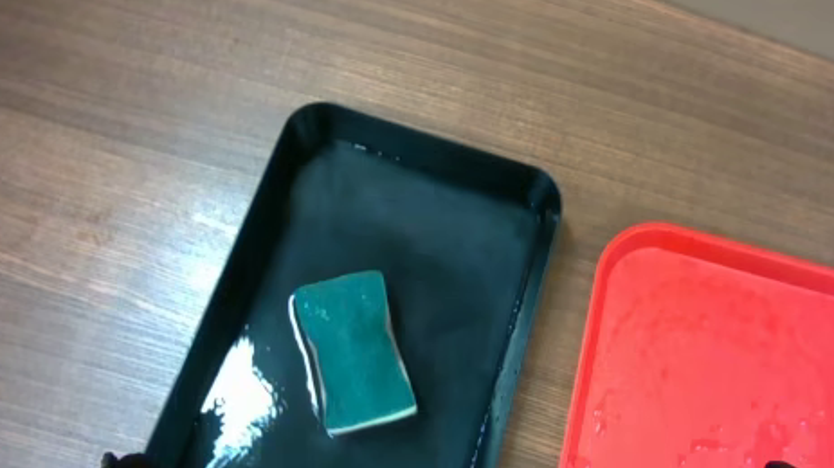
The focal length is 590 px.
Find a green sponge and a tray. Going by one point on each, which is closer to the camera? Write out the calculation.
Green sponge: at (357, 371), depth ≈ 34.2 cm
Tray: at (384, 198), depth ≈ 40.5 cm
Compare the depths: 34.2 < 40.5
Closer: green sponge
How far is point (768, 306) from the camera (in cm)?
41.3
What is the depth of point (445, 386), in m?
0.376
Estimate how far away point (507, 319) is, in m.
0.391
